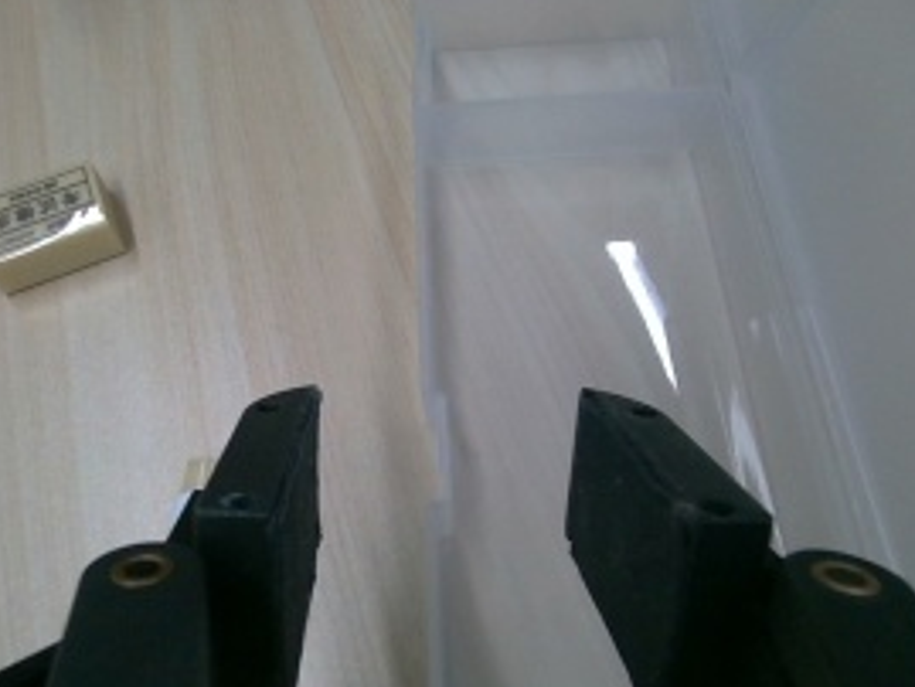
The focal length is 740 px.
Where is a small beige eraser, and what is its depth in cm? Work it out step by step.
Pixel: (52, 226)
Edge pixels: (28, 182), (62, 274)
Size in the image = sqrt((62 - 28)**2 + (274 - 182)**2) = 98 px
True size ~ 2.4 cm
Distance from the camera = focal length * true size / size in the image = 740 * 2.4 / 98 = 18.1 cm
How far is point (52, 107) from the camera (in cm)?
21.0
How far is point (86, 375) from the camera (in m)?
0.17
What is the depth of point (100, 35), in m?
0.22
